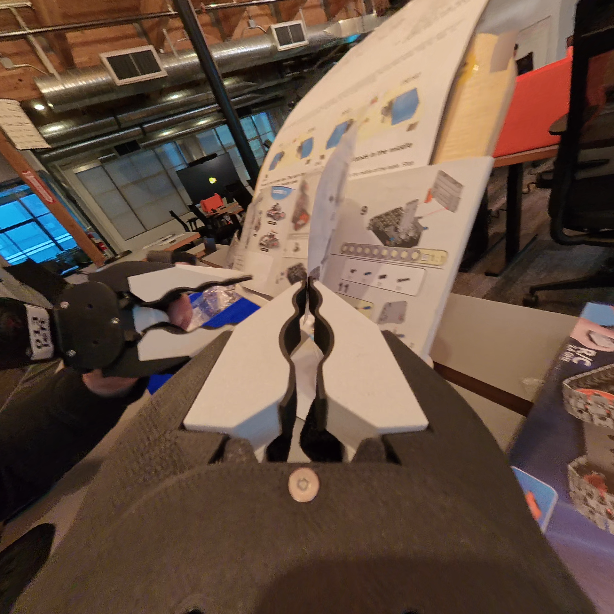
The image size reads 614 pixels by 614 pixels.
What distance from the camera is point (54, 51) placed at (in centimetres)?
333.9

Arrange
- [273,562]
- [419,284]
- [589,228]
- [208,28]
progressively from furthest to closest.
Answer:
[208,28], [589,228], [419,284], [273,562]

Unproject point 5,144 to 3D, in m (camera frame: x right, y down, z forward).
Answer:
(-4.025, -2.178, 3.444)

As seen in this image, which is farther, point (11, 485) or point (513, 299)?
point (513, 299)

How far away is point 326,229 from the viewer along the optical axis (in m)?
0.136

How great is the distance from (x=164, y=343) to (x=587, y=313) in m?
0.417

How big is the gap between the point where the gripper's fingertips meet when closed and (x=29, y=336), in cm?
18.9

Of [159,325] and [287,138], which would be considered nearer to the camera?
[159,325]

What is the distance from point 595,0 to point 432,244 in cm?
94.3

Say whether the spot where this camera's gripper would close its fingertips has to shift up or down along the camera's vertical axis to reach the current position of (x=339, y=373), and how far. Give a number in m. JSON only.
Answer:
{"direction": "down", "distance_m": 0.035}

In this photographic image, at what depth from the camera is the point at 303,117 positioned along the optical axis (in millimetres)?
342

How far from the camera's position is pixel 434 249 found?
16.1 centimetres

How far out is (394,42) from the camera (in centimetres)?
24.8

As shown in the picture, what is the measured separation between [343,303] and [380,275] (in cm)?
8.8

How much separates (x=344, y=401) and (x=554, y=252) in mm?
2150

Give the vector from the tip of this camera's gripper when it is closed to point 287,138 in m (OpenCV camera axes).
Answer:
(-0.027, -0.217, 0.201)

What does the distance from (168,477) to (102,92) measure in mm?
5257

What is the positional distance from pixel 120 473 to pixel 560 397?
0.299m

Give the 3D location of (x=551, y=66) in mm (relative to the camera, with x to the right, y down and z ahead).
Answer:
(903, -886, 950)

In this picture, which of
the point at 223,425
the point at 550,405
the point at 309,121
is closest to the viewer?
the point at 223,425

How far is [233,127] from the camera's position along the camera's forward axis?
916 mm

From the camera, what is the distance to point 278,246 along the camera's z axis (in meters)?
0.290

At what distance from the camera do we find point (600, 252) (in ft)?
4.713

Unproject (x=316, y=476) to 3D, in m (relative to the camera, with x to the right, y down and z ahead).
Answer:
(0.002, 0.034, 0.051)

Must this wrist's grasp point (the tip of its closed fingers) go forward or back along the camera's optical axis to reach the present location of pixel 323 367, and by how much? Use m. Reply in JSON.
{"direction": "back", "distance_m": 0.073}

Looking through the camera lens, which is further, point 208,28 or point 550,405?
point 208,28

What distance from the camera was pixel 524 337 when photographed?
1.110ft
